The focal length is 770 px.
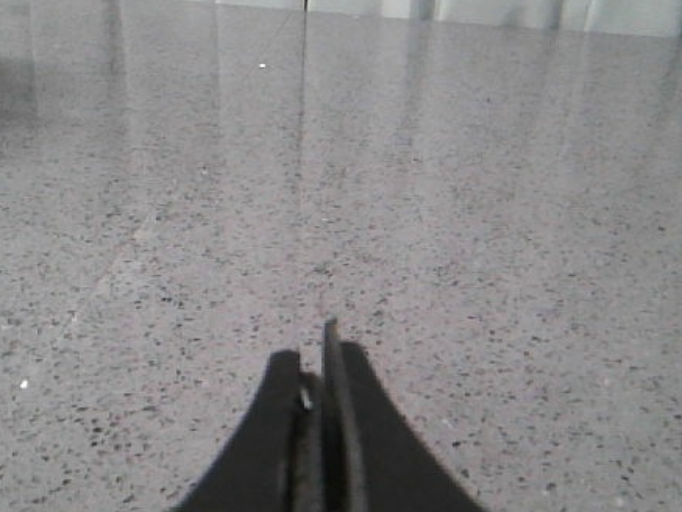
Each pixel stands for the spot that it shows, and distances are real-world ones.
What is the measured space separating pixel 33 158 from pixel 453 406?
0.850 ft

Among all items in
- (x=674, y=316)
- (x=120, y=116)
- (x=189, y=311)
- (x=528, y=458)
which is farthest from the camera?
(x=120, y=116)

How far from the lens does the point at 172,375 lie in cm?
25.2

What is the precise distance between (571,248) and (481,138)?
13.4 centimetres

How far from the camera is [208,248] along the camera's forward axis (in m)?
0.32

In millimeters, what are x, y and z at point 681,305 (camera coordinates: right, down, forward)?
(133, 19, 314)

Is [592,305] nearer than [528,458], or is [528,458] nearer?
[528,458]

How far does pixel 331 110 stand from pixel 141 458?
31.3cm

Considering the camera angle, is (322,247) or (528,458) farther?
(322,247)

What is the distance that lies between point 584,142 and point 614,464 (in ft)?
0.90

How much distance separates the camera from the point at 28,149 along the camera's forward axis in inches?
15.74

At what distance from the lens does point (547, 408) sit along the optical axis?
25.3 cm

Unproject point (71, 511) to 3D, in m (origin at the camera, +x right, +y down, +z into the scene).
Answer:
(-0.070, 0.066, 0.203)

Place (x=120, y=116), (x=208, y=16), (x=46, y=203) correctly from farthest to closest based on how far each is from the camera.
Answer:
(x=208, y=16) > (x=120, y=116) > (x=46, y=203)

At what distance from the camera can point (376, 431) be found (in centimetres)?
8.9

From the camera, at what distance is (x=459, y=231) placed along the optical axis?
1.159ft

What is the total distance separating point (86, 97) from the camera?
478 millimetres

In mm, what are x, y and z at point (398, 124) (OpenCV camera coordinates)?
(36, -82, 475)

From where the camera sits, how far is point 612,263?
0.34 metres

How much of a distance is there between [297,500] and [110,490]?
147 mm

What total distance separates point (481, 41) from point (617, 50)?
0.12 meters

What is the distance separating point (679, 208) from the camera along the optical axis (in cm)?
39.2

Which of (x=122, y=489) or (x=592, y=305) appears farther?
(x=592, y=305)
